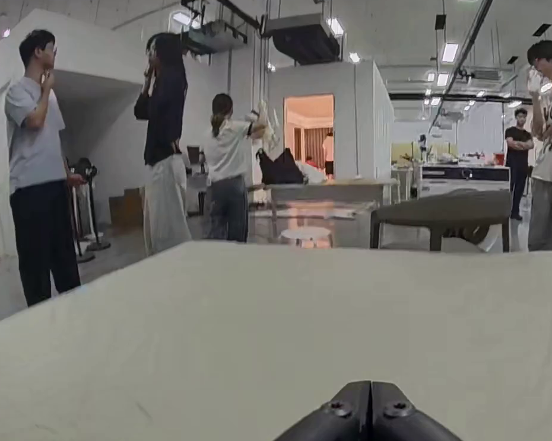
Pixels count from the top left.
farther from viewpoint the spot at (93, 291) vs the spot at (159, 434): the spot at (93, 291)
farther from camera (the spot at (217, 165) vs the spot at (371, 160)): the spot at (371, 160)
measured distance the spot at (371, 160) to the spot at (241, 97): 3.04 m
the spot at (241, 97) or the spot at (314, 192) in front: the spot at (314, 192)
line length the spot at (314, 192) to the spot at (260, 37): 5.34 m
